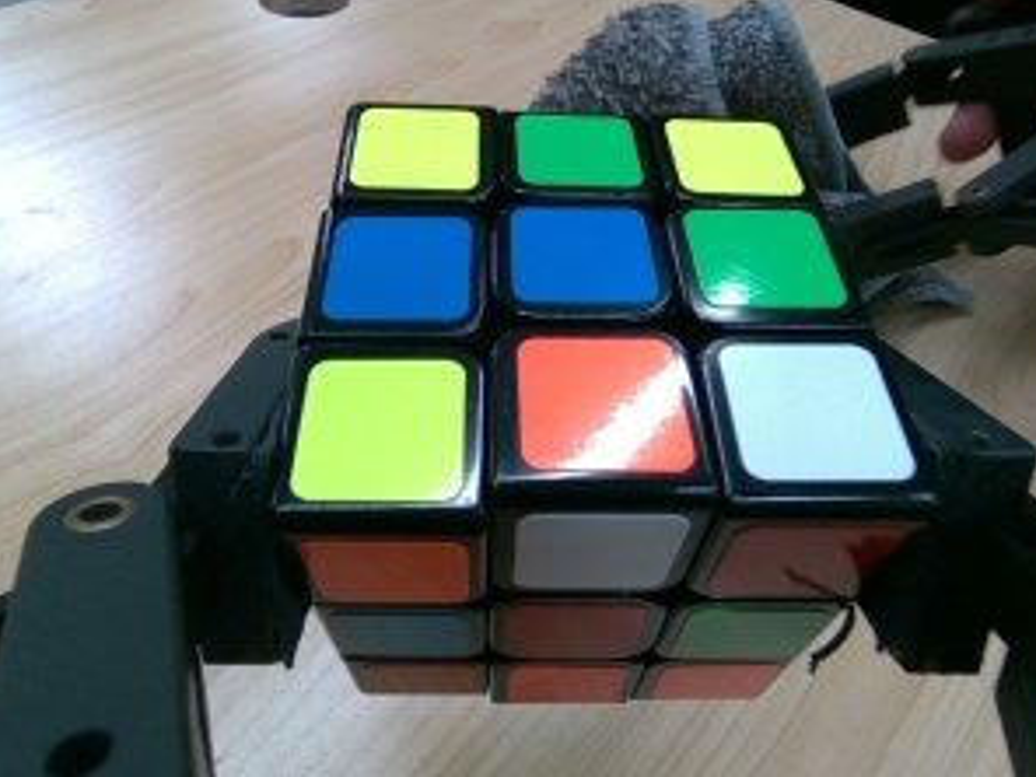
Question: To grasp the colour-tiled puzzle cube, what opening width is needed?
Options: 3.4 cm | 1.9 cm | 5.9 cm | 1.1 cm
Answer: 5.9 cm

Question: Report the depth value at the fluffy grey cloth at column 670, row 61.
Options: 191.6 cm | 92.1 cm | 44.2 cm | 21.3 cm
Answer: 21.3 cm

Question: At what distance from the camera does the colour-tiled puzzle cube appear?
Options: 17.2 cm | 6.8 cm | 27.4 cm | 10.8 cm
Answer: 6.8 cm

